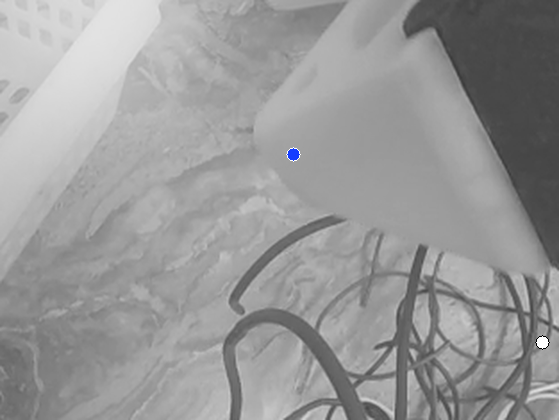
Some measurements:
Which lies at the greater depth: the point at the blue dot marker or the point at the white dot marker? point at the white dot marker
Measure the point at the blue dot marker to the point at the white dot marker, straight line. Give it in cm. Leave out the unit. 22.5
